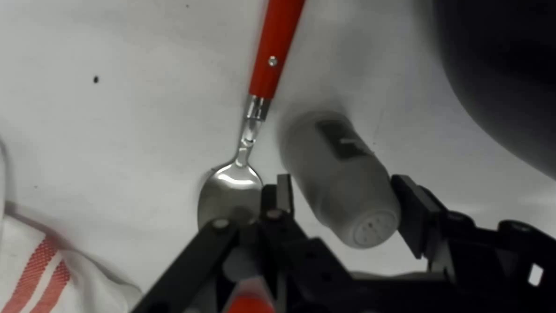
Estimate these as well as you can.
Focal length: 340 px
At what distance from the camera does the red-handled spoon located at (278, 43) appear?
about 16 centimetres
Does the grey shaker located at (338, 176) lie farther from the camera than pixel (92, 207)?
no
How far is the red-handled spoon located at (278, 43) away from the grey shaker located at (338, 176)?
about 7 centimetres
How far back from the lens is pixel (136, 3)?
about 15 centimetres
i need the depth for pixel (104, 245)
about 21 centimetres
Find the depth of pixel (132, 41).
about 16 centimetres
